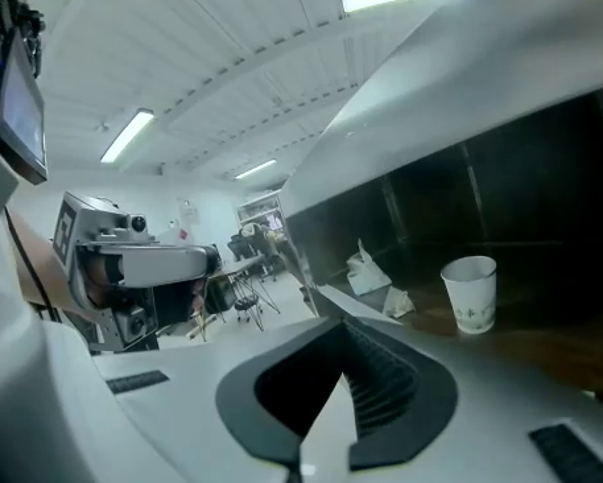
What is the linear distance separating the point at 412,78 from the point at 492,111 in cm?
5.8

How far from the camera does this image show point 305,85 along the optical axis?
7.455 feet

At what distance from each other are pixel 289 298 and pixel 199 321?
129.1 cm

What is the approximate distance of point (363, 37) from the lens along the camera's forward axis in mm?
1454

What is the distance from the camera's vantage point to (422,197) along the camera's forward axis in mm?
564

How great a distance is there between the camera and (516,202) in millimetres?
275

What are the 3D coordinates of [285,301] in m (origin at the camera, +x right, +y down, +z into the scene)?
(-0.223, 0.803, 2.693)

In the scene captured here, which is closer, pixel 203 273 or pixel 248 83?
pixel 203 273

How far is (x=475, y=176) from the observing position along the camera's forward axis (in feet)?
1.177

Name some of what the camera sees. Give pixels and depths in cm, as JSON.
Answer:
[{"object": "white paper cup", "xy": [470, 293], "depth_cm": 17.7}]

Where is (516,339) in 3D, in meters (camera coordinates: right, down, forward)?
(0.228, 0.124, 0.133)

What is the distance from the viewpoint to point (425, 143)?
4.04 inches

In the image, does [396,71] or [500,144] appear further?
[500,144]

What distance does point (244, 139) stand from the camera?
3.291 metres

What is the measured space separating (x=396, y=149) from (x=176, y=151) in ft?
13.292

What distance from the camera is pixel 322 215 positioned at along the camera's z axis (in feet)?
2.163

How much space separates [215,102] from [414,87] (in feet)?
9.722

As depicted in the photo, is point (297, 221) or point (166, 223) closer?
point (297, 221)
